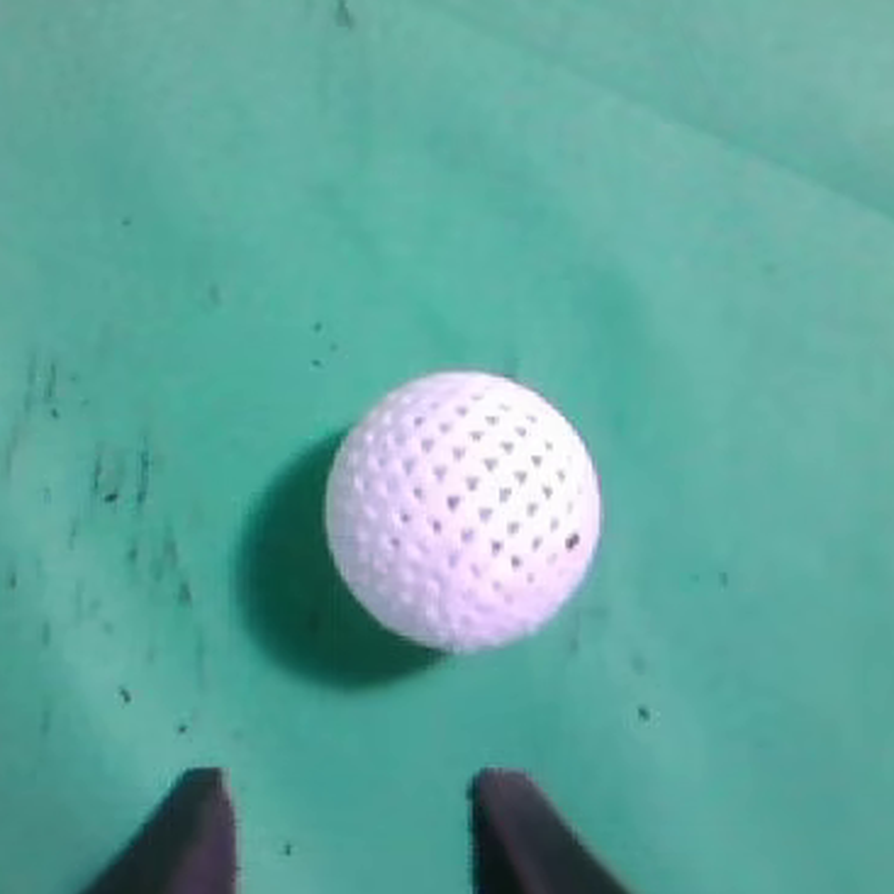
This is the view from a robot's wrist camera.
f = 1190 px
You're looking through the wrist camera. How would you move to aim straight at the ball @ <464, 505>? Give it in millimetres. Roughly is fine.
17 to the right and 7 up
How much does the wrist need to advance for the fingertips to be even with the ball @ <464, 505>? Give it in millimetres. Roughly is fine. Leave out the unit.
47
